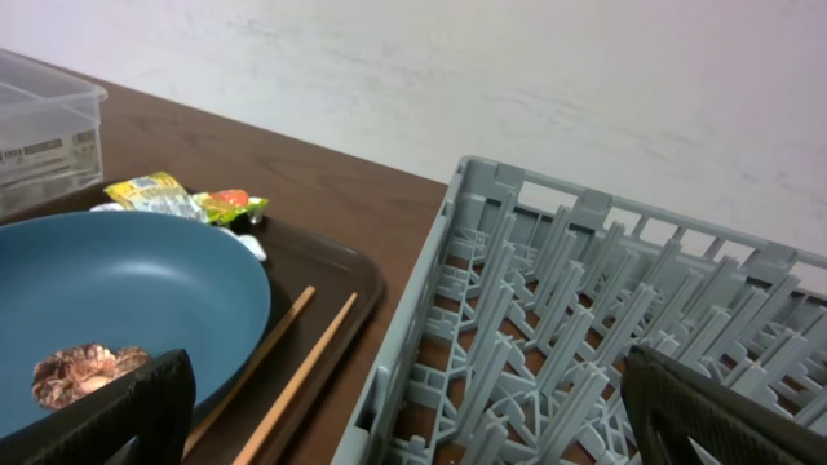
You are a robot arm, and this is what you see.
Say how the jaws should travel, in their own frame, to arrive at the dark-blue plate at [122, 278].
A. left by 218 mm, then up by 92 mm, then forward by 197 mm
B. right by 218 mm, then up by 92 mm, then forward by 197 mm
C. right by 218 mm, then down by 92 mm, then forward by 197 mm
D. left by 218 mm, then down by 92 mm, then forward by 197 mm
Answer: D. left by 218 mm, then down by 92 mm, then forward by 197 mm
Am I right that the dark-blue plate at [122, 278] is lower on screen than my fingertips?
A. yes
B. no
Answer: B. no
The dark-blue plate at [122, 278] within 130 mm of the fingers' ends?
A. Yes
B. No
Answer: B. No
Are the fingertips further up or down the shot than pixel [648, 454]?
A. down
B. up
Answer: B. up
